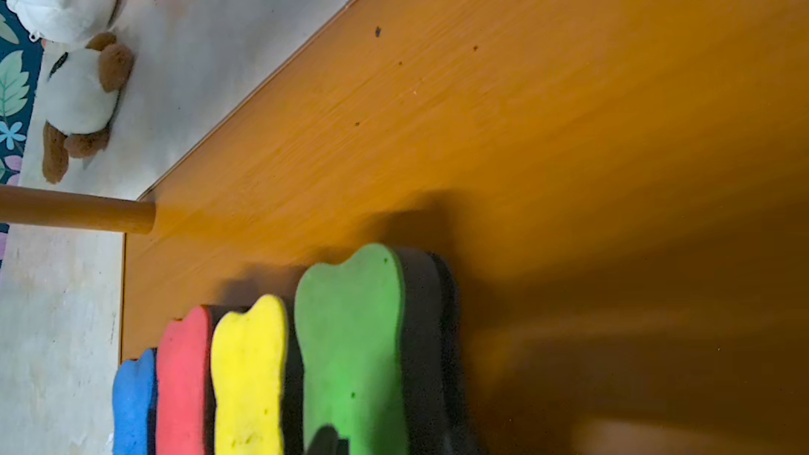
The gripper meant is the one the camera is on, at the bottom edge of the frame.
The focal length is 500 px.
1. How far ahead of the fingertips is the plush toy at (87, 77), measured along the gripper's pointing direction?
26.5 cm
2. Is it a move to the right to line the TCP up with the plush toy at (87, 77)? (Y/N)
N
